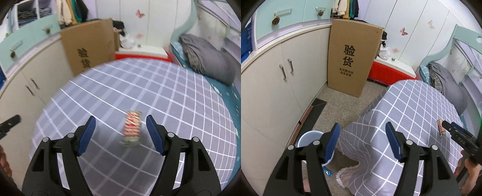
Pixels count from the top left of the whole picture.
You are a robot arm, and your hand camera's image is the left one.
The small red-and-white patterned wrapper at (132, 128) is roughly 2.6 cm across.
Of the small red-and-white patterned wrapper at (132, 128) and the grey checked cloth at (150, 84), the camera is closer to the small red-and-white patterned wrapper.
